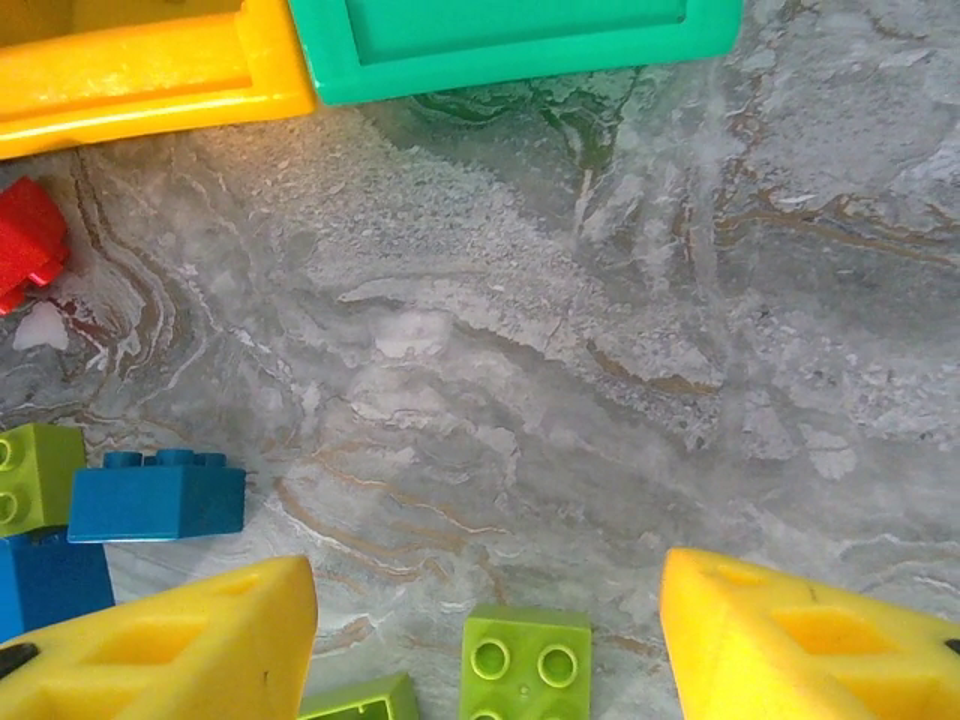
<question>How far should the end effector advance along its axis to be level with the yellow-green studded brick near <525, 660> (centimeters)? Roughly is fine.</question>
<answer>3</answer>
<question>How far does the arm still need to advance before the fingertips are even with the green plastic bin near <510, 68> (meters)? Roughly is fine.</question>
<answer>0.12</answer>
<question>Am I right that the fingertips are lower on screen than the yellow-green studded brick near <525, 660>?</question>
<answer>no</answer>
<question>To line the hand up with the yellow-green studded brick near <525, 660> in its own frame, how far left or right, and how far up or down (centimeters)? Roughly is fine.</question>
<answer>1 right / 5 down</answer>
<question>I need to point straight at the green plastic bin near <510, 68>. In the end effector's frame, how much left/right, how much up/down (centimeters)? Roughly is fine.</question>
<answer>1 right / 8 up</answer>
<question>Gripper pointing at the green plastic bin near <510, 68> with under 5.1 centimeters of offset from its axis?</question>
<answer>no</answer>
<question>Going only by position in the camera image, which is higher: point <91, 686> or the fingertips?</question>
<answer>the fingertips</answer>
